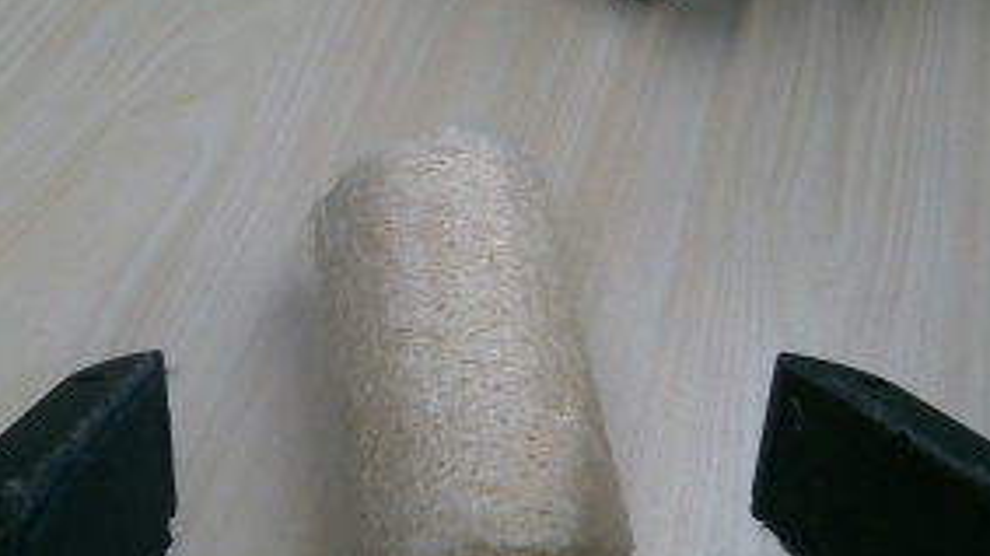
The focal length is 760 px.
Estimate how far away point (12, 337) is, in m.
0.172
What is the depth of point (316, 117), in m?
0.207
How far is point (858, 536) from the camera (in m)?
0.079
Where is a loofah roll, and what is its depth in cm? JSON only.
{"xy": [474, 421], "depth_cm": 11.9}
